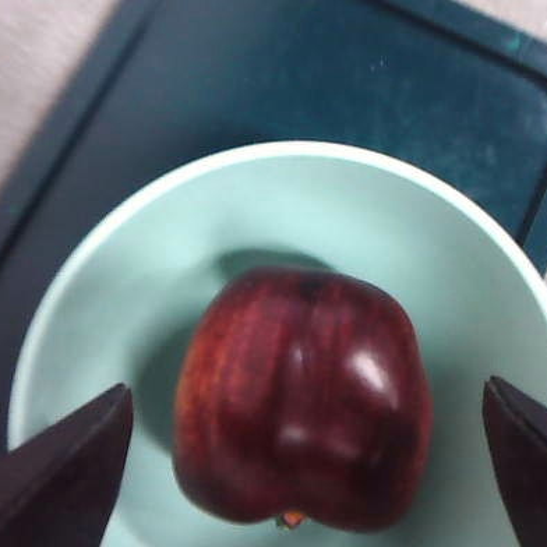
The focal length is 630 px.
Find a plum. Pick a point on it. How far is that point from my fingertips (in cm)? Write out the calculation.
Where the fingertips would meet: pixel (315, 398), depth: about 12.3 cm
Plum: pixel (303, 401), depth: about 14.2 cm
Ahead = object depth - fingertip depth = 14.2 - 12.3 = 1.9 cm
Right of the fingertips: about -0.3 cm
Down from the fingertips: about 0.5 cm
Straight-line distance = sqrt(ahead^2 + right^2 + down^2) = sqrt(1.9^2 + (-0.3)^2 + 0.5^2) = 2.0 cm
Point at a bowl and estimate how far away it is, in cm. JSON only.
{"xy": [92, 314], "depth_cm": 15.9}
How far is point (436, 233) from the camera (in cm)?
16.6
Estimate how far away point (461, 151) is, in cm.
21.5
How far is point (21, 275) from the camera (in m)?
0.198
